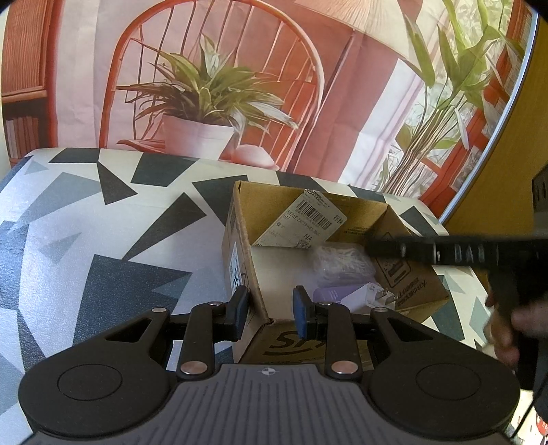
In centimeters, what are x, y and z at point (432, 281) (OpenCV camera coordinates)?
(18.0, 5.5, 23.5)

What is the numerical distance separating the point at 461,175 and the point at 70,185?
35.76 inches

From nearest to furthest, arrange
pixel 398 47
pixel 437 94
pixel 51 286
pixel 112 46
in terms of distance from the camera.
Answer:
pixel 51 286, pixel 112 46, pixel 398 47, pixel 437 94

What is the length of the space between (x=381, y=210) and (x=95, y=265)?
35.7 cm

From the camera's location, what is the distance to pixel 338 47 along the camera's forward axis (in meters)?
0.358

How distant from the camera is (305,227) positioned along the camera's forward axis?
0.977ft

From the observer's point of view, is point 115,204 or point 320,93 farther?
point 320,93

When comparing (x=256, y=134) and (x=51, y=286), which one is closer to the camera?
(x=51, y=286)

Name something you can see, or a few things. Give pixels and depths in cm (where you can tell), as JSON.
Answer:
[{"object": "open cardboard box", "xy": [247, 225]}, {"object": "table", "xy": [102, 239], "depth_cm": 26.6}, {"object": "yellow wall", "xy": [507, 164]}, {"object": "shipping label", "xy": [310, 221], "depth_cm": 29.5}]

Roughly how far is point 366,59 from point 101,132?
1.779ft

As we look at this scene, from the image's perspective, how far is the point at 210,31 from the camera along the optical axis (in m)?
0.322

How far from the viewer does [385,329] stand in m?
0.077

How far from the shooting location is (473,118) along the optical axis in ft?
1.477

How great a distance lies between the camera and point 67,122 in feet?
1.216

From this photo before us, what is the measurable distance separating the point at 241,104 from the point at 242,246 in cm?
35.0

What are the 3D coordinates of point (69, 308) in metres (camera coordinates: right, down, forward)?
(-0.199, 0.077, 0.190)

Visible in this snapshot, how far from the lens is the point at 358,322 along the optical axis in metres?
0.093

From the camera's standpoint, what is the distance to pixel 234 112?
0.439 meters
